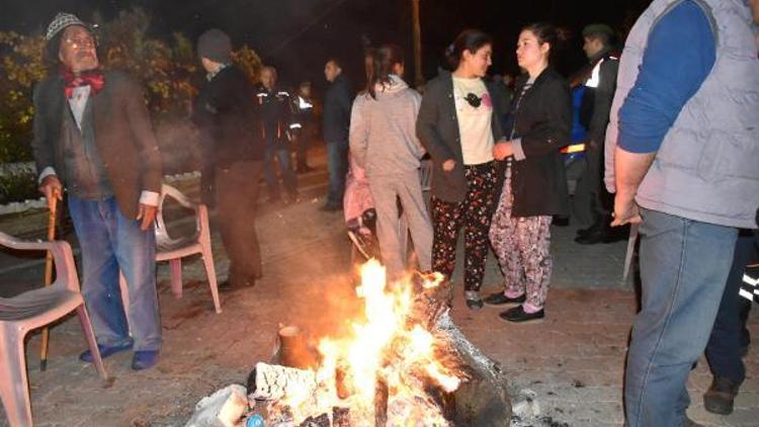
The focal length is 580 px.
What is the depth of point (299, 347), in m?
3.373
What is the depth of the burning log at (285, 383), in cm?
308.6
